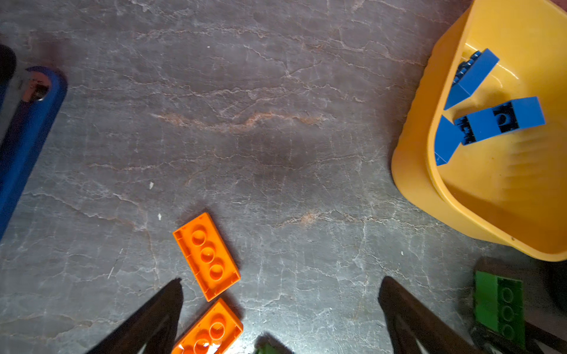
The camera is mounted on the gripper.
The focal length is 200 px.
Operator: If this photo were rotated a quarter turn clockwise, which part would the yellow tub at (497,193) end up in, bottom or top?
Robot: bottom
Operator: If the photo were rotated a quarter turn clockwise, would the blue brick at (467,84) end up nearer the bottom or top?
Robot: bottom
